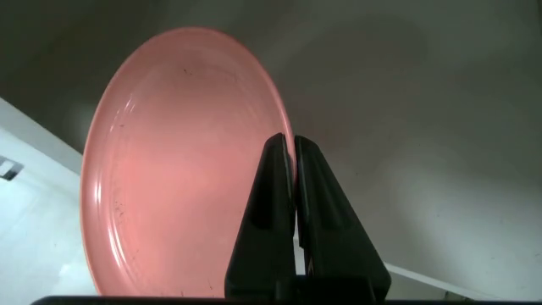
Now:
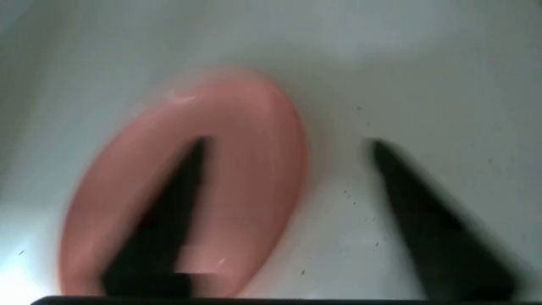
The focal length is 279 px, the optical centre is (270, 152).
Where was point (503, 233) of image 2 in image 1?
[476, 167]
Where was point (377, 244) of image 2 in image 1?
[402, 165]
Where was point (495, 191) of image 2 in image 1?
[478, 147]
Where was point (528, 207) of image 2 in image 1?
[493, 157]
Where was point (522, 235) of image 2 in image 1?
[485, 169]
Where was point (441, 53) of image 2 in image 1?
[467, 67]
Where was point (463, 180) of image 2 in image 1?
[461, 140]
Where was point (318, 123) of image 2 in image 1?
[376, 96]
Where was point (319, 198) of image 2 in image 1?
[370, 138]
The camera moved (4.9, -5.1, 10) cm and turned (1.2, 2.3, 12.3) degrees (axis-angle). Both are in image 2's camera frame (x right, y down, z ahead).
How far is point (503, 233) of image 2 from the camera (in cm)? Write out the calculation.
Same point in image 1: (476, 167)
Lens distortion: small
Corrected for the turn = (476, 167) rotated by (-1.2, -2.3, -12.3) degrees = (458, 130)
Shift in y = 130 - 233 = -103 px
Pixels from centre = 130 - 152 = -22 px
Depth = (focal length * move down - pixels from centre * move ahead) / shift = (279 * (-5.1) - (-22) * 10) / (-103) = (-1422.9 - (-220)) / (-103) = -1202.9 / (-103) = 11.7 cm
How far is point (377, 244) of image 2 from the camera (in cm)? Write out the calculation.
Same point in image 1: (402, 165)
Lens distortion: small
Corrected for the turn = (402, 165) rotated by (-1.2, -2.3, -12.3) degrees = (389, 144)
Shift in y = 144 - 244 = -100 px
Pixels from centre = 144 - 152 = -8 px
Depth = (focal length * move down - pixels from centre * move ahead) / shift = (279 * (-5.1) - (-8) * 10) / (-100) = (-1422.9 - (-80)) / (-100) = -1342.9 / (-100) = 13.4 cm
